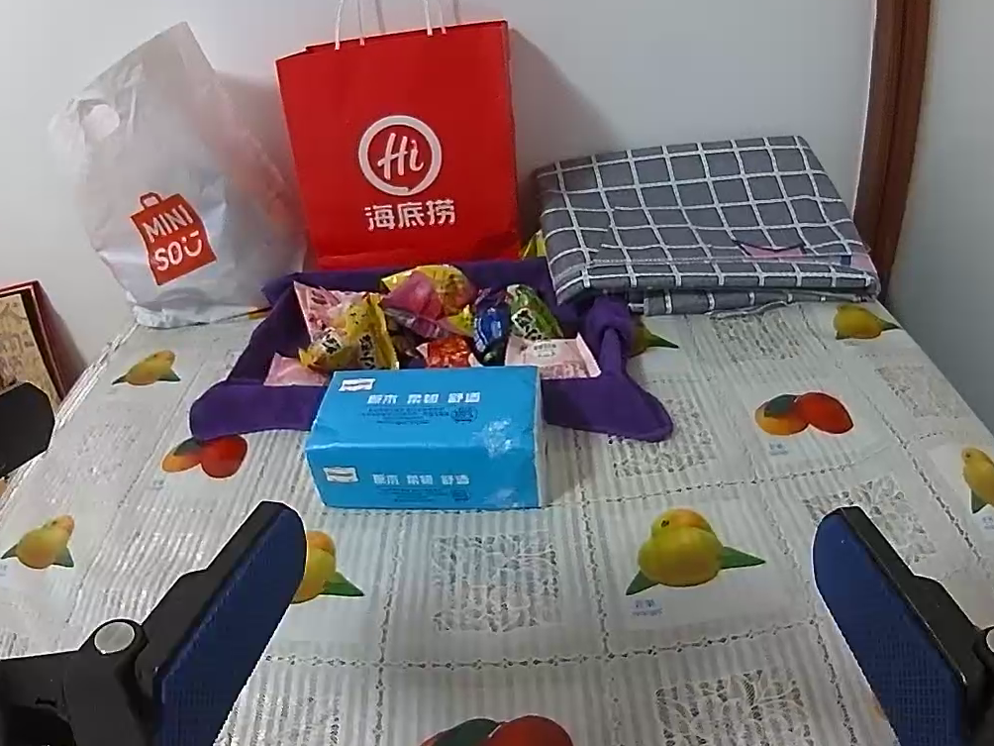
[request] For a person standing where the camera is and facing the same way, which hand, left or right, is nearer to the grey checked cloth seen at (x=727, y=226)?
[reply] right
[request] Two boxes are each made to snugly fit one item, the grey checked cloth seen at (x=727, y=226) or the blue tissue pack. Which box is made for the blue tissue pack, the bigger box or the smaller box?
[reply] the smaller box
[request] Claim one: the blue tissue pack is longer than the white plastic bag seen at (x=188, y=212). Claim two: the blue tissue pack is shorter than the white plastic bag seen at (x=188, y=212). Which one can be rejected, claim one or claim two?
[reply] claim one
